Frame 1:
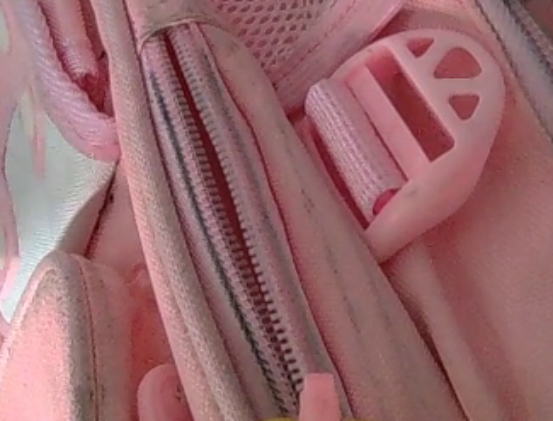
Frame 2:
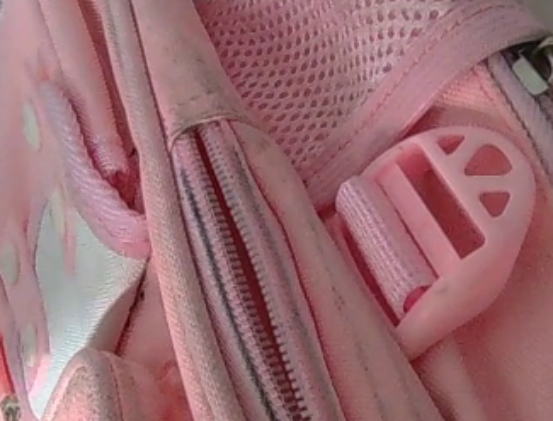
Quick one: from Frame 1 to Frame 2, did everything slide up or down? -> Down.
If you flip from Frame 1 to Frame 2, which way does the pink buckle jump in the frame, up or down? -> Down.
